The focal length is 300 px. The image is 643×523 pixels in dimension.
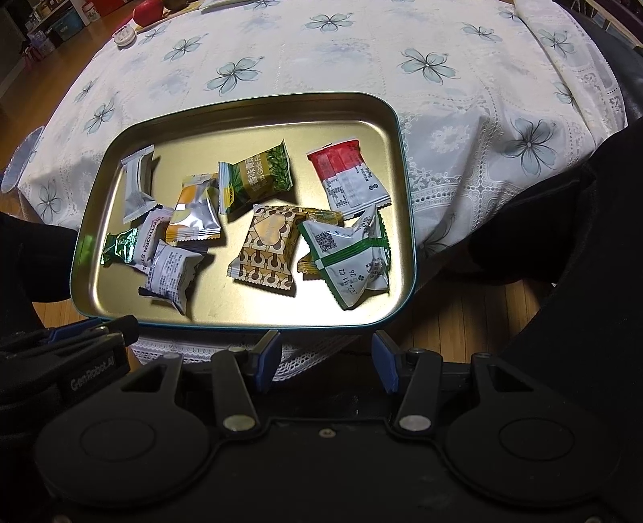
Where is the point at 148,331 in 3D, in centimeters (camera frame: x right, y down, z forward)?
(-15.6, 5.7, 22.0)

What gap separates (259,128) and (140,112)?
0.21 metres

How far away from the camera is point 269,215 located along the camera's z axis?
22.1cm

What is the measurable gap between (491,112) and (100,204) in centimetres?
42.0

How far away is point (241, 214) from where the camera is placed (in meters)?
0.24

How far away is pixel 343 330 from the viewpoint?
197 mm

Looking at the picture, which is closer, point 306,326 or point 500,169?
point 306,326

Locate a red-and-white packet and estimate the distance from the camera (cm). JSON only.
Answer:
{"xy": [347, 177], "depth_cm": 23.5}

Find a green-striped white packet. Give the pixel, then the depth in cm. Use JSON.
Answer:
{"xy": [349, 262], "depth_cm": 19.1}

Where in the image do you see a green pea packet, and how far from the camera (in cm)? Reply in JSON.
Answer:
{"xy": [257, 181], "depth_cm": 22.6}

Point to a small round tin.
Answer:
[124,36]

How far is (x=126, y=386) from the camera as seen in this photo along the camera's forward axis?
0.06 m

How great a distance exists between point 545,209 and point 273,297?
0.23 meters

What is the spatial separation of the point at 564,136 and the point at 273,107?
1.095 ft

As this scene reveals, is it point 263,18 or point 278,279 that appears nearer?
point 278,279

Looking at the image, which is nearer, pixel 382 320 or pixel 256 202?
pixel 382 320

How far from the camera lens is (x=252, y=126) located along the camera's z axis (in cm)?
27.1

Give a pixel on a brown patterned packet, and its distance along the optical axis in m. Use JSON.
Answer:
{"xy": [267, 250], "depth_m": 0.210}

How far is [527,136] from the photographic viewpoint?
25.9 cm

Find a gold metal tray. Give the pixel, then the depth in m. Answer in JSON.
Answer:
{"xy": [249, 117], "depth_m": 0.266}

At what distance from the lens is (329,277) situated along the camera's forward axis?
0.20 meters

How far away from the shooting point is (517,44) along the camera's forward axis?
320mm

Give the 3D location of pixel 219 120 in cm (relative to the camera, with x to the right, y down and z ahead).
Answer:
(-11.3, -14.9, 26.7)
